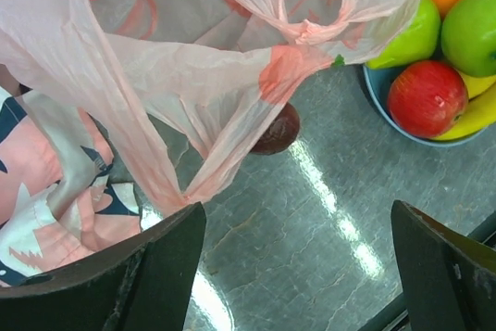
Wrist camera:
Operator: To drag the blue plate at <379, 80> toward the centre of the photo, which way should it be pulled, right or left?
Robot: Left.
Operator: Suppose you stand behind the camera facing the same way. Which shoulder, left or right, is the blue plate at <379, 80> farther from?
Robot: Left.
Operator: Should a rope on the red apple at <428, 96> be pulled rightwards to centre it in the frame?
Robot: No.
